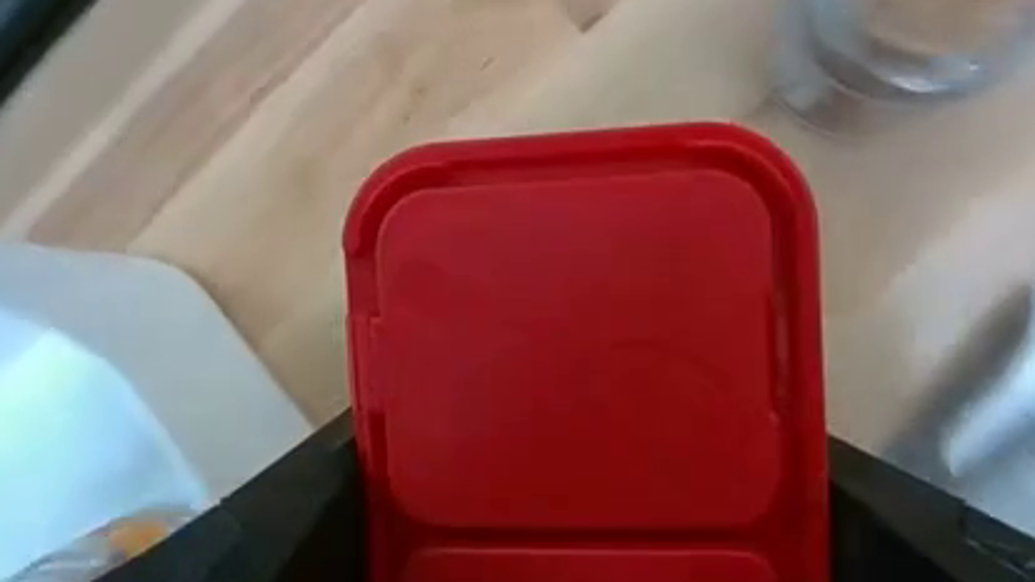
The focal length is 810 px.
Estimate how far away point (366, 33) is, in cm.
20.0
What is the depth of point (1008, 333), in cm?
17.5
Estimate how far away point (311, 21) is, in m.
0.203
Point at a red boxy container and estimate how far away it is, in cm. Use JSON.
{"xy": [586, 323], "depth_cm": 7.6}
